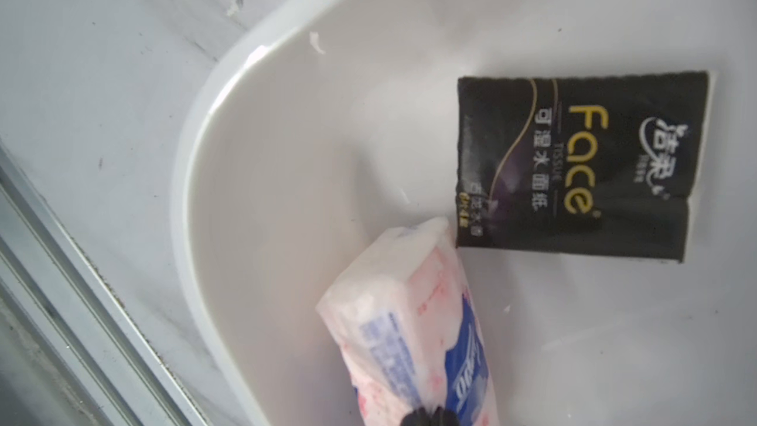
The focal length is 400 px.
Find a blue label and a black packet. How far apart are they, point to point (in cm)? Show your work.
Blue label: at (466, 366), depth ≈ 10.4 cm
Black packet: at (579, 152), depth ≈ 10.1 cm
Offset across the image ≈ 6.0 cm
Depth offset = 10.4 − 10.1 = 0.3 cm
Distance = √(offset across the image² + depth offset²) = √(6.0² + 0.3²) = 6.0 cm
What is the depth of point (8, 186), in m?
0.18
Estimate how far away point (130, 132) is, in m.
0.16
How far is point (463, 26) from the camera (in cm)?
11.4
